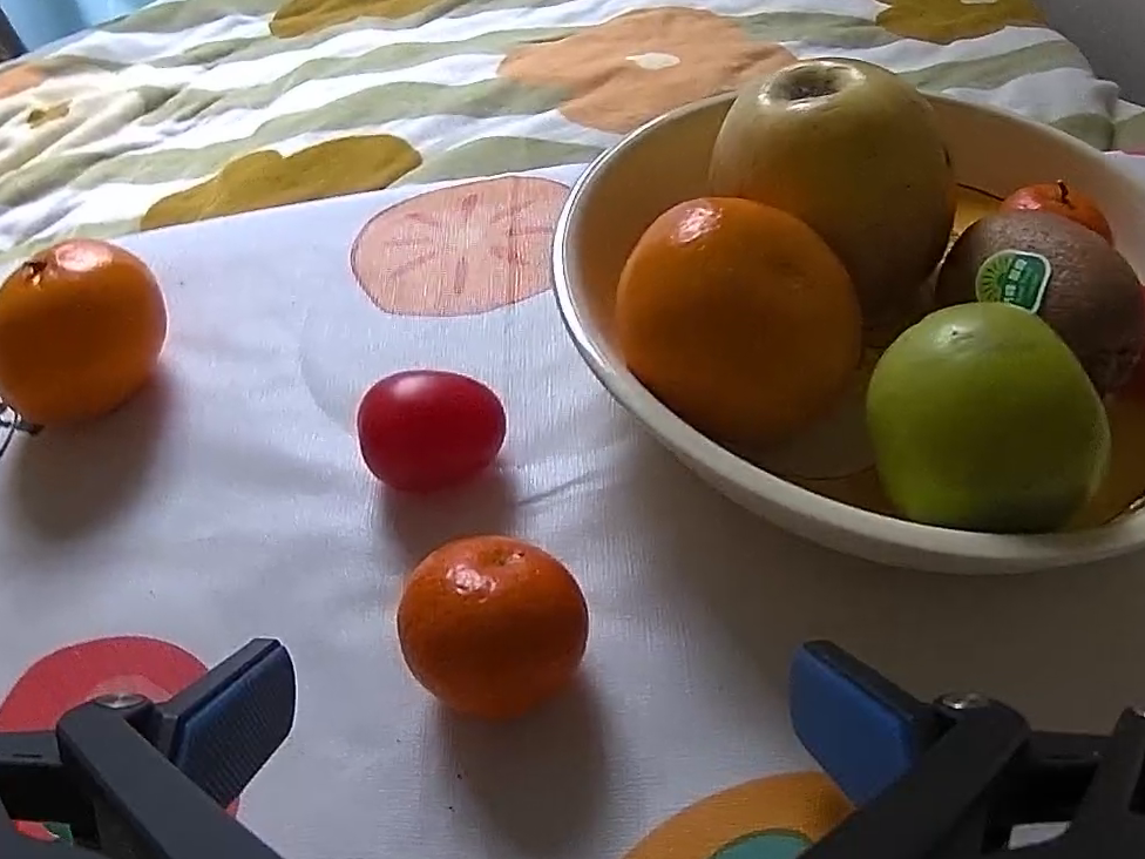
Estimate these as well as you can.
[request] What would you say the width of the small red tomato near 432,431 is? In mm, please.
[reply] 36 mm
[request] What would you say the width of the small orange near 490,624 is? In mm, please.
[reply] 37 mm
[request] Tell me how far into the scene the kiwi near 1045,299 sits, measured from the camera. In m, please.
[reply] 0.176 m
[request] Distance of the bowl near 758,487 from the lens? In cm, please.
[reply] 16.2 cm
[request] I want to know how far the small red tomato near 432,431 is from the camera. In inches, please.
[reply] 8.1 in
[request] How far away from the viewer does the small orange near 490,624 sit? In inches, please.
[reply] 6.3 in
